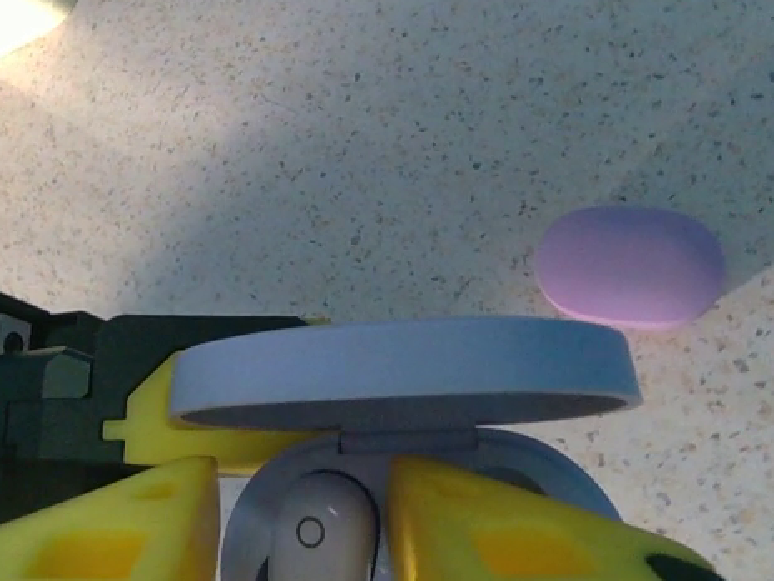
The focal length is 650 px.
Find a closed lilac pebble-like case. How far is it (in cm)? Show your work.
Location: (628, 267)
Opposite edges: (630, 207), (630, 327)
Apparent span = 327 - 207 = 120 px
Real span ≈ 4.1 cm
Distance = focal length × real span / apparent span = 650 × 4.1 / 120 = 22.2 cm
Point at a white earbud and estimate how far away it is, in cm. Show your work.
Location: (322, 558)
Opposite edges: (272, 542), (373, 562)
Apparent span = √((373 - 272)² + (562 - 542)²) = 103 px
Real span ≈ 1.4 cm
Distance = focal length × real span / apparent span = 650 × 1.4 / 103 = 8.8 cm
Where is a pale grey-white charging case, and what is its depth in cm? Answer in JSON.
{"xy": [400, 372], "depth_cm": 6.7}
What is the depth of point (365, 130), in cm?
31.2
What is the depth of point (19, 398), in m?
0.11
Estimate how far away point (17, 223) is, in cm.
42.5
